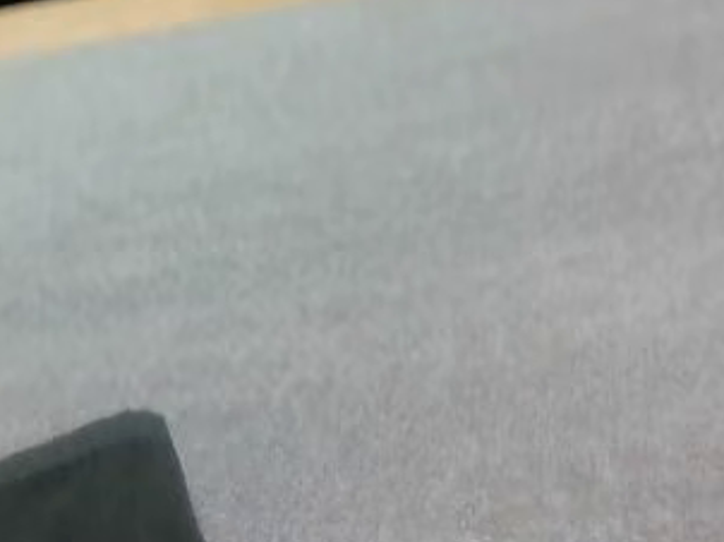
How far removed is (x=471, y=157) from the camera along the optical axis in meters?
0.676

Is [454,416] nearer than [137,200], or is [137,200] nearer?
[454,416]

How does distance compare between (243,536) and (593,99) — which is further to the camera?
(593,99)

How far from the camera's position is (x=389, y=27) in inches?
30.02

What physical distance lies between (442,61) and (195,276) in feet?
0.609

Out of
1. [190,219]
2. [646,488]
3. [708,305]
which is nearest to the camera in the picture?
[646,488]

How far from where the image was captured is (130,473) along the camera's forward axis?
0.518m

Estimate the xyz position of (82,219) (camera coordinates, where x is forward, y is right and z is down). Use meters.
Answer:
(0.672, -0.130, -0.024)

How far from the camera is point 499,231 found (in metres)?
0.636

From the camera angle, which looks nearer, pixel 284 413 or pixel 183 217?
pixel 284 413

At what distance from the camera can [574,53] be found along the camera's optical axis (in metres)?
0.728

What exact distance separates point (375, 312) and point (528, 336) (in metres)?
0.064

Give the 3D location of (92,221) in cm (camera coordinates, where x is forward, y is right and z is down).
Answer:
(66.9, -12.5, -2.3)

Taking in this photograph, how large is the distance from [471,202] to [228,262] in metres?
0.111

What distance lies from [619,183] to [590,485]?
0.171 m

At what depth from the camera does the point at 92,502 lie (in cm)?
51.4

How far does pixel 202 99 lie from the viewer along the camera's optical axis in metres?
0.734

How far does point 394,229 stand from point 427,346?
0.075 metres

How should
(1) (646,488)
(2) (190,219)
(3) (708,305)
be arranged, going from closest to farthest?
(1) (646,488)
(3) (708,305)
(2) (190,219)

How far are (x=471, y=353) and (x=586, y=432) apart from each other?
0.194 ft

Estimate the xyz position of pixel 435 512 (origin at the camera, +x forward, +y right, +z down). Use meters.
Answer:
(0.526, 0.026, 0.086)

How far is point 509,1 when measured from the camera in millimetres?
767

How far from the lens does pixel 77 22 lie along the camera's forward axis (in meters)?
0.805
